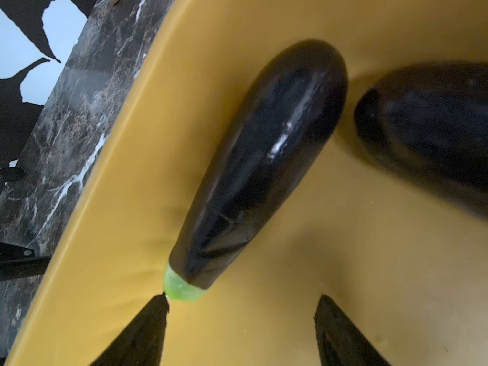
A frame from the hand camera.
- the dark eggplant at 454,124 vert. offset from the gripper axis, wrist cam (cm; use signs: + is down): -7.1
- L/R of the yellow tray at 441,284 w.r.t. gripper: right
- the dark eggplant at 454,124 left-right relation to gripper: right
